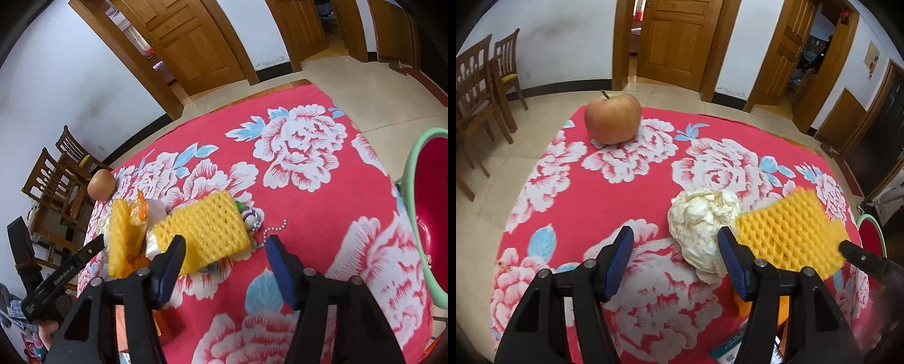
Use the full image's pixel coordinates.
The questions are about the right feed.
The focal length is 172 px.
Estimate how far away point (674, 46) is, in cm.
132.7
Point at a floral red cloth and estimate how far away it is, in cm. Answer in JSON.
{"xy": [590, 195], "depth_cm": 15.6}
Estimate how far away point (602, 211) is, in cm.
14.9
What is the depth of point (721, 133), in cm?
25.7
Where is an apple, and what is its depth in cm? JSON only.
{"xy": [613, 117], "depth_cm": 16.7}
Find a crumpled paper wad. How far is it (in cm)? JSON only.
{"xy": [704, 227], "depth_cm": 11.7}
